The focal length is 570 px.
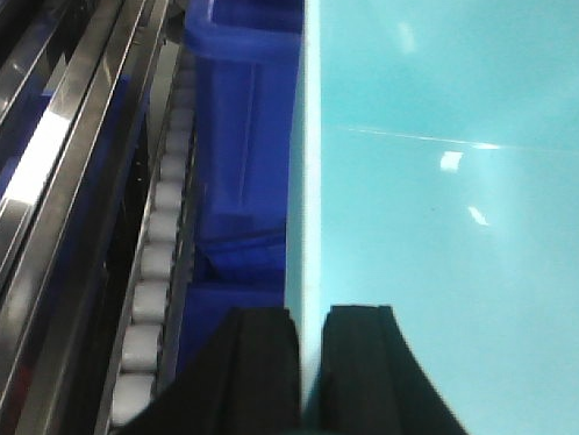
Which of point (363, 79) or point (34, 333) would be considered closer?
point (363, 79)

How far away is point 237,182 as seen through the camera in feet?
1.605

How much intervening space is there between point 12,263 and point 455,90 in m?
0.329

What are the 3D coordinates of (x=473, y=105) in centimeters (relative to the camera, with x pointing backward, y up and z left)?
(-23.9, 4.7, -7.7)

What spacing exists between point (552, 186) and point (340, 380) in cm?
20.8

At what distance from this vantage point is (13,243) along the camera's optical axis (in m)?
0.426

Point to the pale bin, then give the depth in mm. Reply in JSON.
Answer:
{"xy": [498, 250], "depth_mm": 240}

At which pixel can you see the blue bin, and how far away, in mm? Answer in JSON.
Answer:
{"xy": [485, 215], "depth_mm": 247}

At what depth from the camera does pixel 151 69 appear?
26.13 inches

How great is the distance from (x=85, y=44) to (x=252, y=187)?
11.98 inches

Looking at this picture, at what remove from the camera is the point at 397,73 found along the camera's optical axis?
23.2 centimetres

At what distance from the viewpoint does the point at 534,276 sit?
237 millimetres

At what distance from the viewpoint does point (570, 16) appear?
0.224 meters

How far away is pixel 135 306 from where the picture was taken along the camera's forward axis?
444mm

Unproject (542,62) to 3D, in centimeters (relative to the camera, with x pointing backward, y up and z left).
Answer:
(-22.4, 6.1, -10.0)

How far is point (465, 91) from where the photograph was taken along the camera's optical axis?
235 millimetres

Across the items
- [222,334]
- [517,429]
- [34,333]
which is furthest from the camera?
[34,333]

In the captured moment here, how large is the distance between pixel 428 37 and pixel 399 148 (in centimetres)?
5.1

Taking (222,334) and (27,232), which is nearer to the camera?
(222,334)
